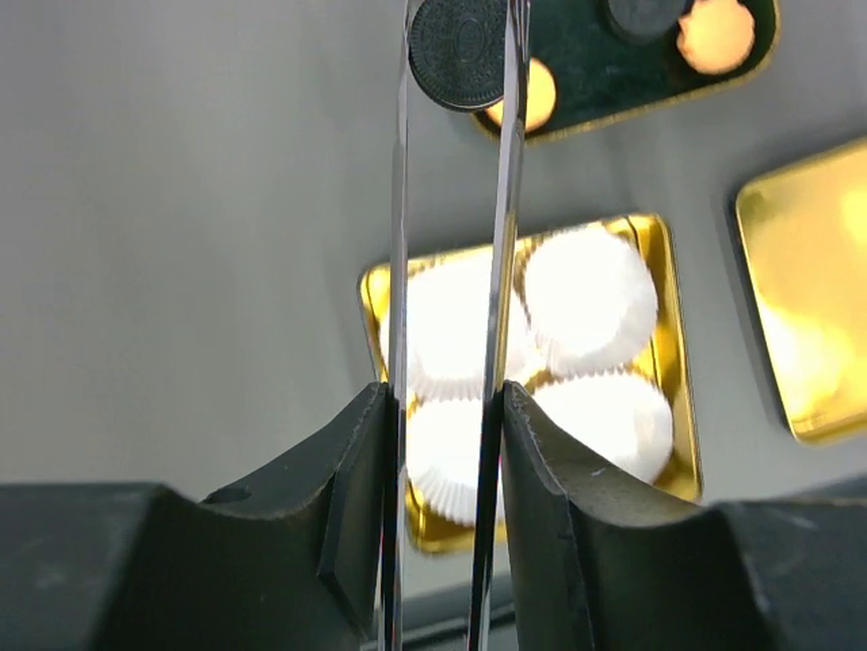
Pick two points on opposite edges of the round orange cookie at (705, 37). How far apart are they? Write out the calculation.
Real size ≈ 4.2 cm
Edges: (679, 37), (753, 37)
Apparent size = 753 - 679 = 74 px
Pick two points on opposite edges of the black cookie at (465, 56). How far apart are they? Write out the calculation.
Real size ≈ 2.3 cm
Edges: (409, 56), (503, 56)
Apparent size = 503 - 409 = 94 px
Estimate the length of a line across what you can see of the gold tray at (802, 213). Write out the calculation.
Real size ≈ 17.9 cm
Edges: (801, 163), (801, 441)
Apparent size = 441 - 163 = 278 px
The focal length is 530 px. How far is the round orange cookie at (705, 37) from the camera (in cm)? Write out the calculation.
Depth = focal length × real size / apparent size = 530 × 4.2 / 74 = 30.1 cm
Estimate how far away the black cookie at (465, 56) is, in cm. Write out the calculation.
Depth = focal length × real size / apparent size = 530 × 2.3 / 94 = 13.0 cm
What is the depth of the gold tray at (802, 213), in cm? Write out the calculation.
Depth = focal length × real size / apparent size = 530 × 17.9 / 278 = 34.1 cm
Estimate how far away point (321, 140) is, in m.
0.322
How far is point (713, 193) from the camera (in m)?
0.329
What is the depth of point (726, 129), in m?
0.323
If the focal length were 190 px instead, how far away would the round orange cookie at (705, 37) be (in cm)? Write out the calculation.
Depth = focal length × real size / apparent size = 190 × 4.2 / 74 = 10.8 cm
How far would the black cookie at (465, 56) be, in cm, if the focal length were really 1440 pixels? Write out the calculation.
Depth = focal length × real size / apparent size = 1440 × 2.3 / 94 = 35.2 cm
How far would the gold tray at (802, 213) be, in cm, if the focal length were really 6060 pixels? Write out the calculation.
Depth = focal length × real size / apparent size = 6060 × 17.9 / 278 = 390.2 cm
